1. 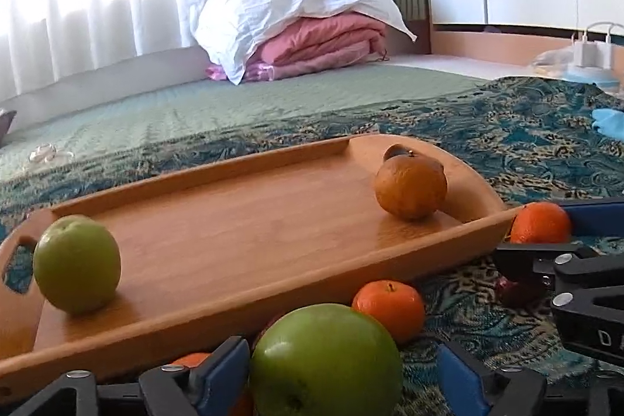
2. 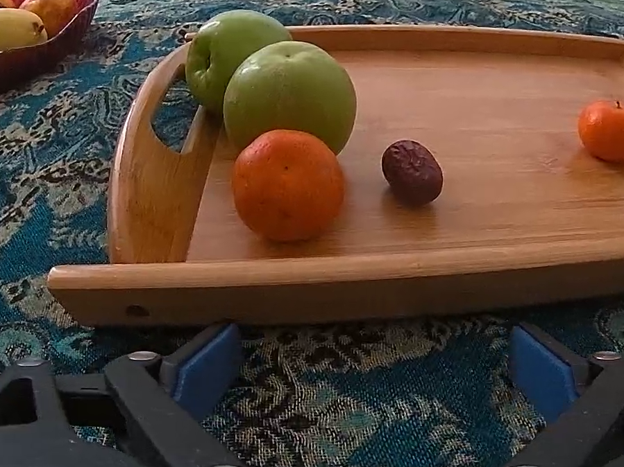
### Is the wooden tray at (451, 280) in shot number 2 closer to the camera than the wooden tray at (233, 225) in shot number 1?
Yes

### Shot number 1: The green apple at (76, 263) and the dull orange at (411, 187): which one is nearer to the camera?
The green apple

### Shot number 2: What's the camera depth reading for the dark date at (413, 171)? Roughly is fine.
8in

